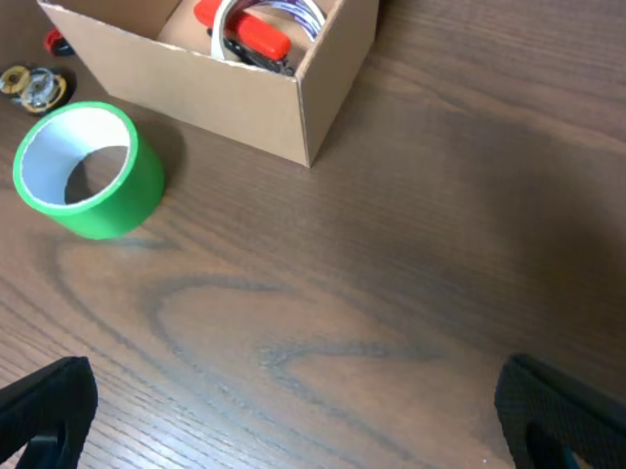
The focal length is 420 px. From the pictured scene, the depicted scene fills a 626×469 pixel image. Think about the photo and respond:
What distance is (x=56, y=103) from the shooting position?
35.1 centimetres

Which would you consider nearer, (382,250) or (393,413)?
(393,413)

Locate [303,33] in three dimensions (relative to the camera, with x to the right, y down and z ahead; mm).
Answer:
(-9, -175, 365)

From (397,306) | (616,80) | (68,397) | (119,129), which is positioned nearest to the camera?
(68,397)

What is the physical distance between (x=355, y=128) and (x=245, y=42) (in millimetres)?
107

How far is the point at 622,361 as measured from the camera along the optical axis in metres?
0.266

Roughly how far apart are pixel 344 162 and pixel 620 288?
0.659 feet

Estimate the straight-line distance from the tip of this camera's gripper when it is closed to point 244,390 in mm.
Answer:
191

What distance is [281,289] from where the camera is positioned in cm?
29.1

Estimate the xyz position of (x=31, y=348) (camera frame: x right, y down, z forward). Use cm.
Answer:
(-19.6, 8.0, 28.4)

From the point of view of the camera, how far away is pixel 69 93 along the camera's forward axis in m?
0.358

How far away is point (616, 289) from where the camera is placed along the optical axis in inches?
11.07

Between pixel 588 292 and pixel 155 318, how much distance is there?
28.9 centimetres

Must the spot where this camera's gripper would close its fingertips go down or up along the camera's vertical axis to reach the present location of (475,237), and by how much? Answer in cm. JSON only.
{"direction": "up", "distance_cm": 3.2}

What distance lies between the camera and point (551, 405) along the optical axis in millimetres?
78

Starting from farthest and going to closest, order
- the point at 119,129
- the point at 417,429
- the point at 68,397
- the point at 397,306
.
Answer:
the point at 119,129
the point at 397,306
the point at 417,429
the point at 68,397

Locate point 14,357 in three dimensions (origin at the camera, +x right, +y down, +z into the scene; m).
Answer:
(-0.207, 0.086, 0.283)

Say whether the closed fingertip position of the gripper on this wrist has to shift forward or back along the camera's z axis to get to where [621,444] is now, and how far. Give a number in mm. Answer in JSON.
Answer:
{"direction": "back", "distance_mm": 33}

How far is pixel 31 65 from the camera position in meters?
0.372

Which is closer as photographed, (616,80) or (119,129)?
(119,129)

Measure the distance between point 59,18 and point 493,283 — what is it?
0.336 metres

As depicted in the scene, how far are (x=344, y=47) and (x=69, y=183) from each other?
23.6cm

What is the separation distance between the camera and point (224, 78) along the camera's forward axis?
254 millimetres

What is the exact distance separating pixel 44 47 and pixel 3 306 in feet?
0.798

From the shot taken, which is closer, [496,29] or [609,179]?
[609,179]

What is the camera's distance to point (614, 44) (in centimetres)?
34.9

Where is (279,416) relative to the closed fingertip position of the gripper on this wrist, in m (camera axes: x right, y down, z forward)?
(-0.016, 0.079, 0.169)
